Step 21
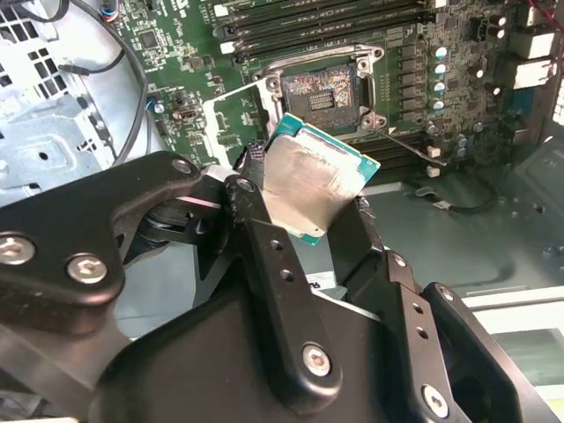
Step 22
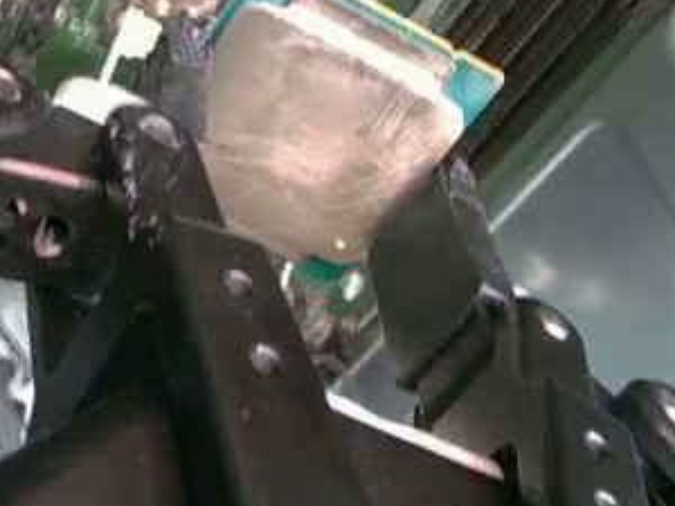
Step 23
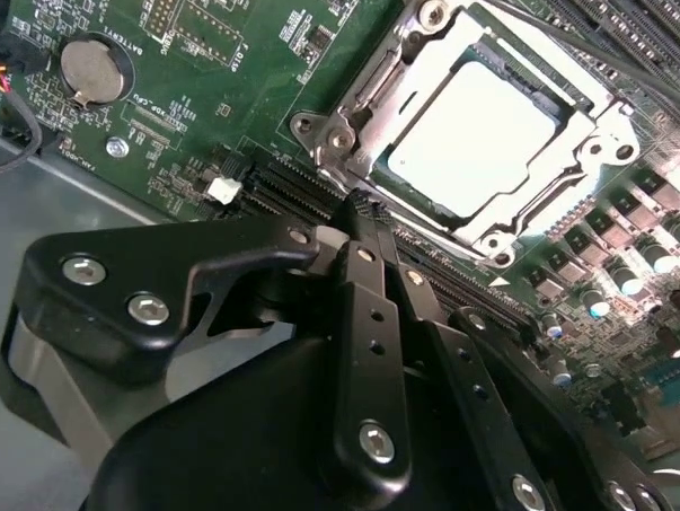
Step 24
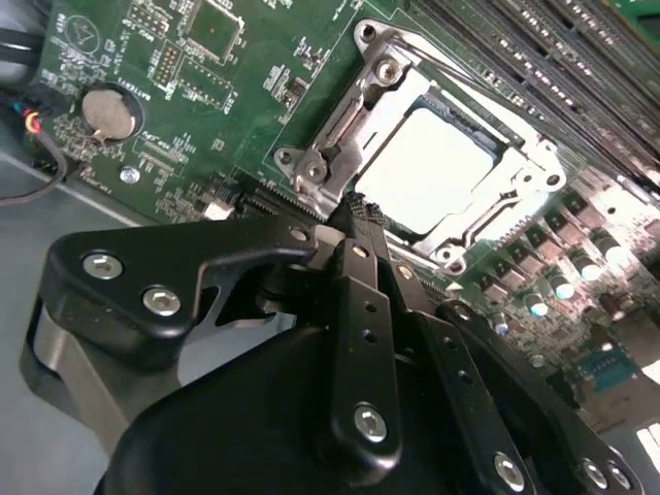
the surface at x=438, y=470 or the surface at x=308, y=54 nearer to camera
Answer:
surface at x=438, y=470
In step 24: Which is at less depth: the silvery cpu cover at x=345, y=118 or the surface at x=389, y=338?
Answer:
surface at x=389, y=338
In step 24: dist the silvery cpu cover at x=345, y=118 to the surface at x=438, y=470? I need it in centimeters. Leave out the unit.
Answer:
11.9
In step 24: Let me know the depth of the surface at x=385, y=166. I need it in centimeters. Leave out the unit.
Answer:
15.9
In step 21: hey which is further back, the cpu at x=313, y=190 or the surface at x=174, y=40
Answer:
surface at x=174, y=40
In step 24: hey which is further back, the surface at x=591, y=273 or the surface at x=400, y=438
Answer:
surface at x=591, y=273
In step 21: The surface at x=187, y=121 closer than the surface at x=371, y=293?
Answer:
No.
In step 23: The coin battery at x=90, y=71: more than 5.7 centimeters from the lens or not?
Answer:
Yes.
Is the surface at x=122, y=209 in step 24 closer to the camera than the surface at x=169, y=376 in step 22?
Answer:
No.
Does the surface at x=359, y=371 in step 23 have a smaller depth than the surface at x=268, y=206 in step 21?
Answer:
Yes.
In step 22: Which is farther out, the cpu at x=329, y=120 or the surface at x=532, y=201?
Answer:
surface at x=532, y=201
